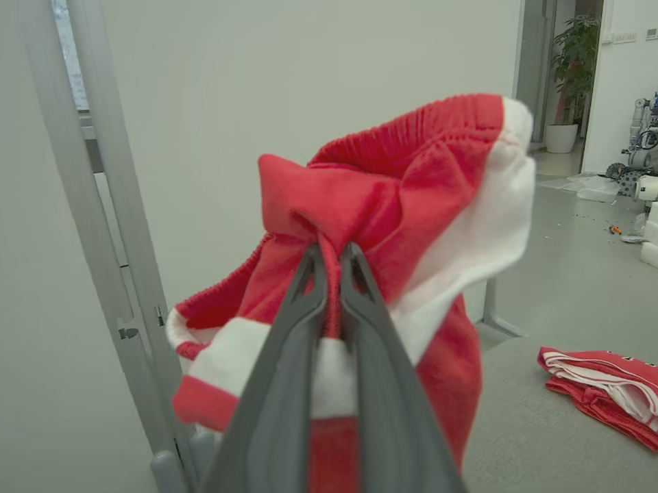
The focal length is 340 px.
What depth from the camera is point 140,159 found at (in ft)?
1.439

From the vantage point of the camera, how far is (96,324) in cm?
45.5

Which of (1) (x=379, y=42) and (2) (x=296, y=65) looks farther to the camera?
(1) (x=379, y=42)

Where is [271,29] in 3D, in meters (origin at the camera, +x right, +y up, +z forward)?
(-0.088, 0.335, 0.499)

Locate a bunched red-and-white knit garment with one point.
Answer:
(404, 178)

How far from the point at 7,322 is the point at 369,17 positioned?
723 millimetres

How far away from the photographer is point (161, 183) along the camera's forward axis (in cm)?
45.9

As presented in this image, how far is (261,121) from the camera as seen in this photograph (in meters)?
0.523

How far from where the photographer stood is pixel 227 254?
54.2cm

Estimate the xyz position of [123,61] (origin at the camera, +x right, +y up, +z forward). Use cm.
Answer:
(-26.2, 23.7, 40.5)

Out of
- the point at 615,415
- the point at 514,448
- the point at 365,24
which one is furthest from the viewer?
the point at 365,24

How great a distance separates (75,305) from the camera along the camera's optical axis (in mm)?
434

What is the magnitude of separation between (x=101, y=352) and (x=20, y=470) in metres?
0.198

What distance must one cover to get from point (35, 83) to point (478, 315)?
1200mm

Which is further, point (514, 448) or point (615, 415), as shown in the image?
point (615, 415)

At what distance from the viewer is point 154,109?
0.436 meters

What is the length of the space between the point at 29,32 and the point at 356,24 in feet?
1.568

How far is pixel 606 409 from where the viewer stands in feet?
1.535
